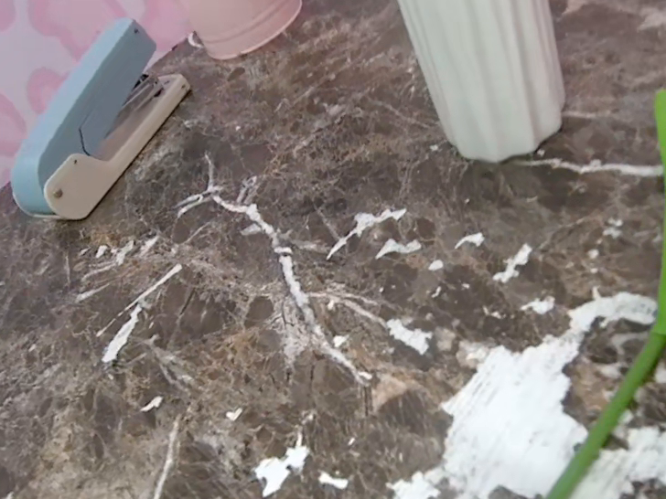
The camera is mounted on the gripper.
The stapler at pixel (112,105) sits 435mm from the camera.
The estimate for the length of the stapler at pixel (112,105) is 146mm.
